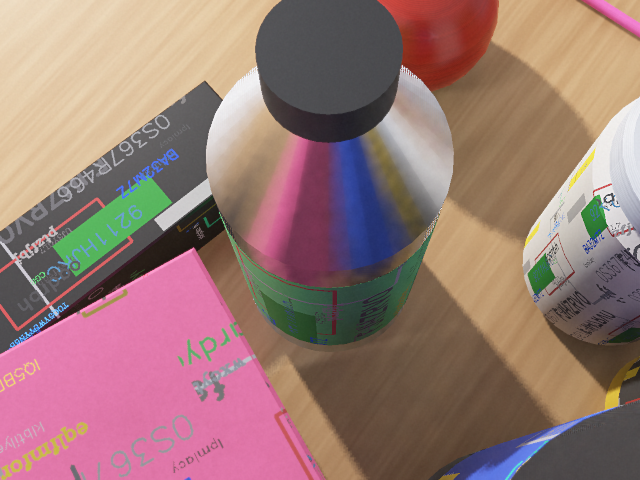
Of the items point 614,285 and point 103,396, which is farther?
point 614,285

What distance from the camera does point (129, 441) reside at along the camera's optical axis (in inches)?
5.34

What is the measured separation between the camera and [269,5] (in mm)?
356

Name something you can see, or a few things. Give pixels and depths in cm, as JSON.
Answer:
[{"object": "bottle", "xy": [329, 172], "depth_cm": 17.7}]

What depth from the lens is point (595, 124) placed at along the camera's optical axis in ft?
1.100

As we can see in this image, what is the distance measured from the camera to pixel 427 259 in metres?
0.318

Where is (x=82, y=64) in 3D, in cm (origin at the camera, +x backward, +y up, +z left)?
(-34.8, 7.8, 10.5)

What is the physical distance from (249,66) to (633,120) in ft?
0.601

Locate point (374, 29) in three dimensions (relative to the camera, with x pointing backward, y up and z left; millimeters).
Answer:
(-160, 43, -11)

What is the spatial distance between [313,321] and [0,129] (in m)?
0.176

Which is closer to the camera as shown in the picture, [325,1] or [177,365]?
[177,365]

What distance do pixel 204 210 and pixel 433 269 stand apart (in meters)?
0.095

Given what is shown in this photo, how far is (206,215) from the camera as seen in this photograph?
0.974 feet

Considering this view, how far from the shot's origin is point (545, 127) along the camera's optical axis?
335 mm

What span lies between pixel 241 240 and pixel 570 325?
147 mm

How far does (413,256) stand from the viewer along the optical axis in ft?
0.714

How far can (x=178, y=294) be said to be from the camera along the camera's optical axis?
144 millimetres

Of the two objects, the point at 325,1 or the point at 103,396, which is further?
the point at 325,1
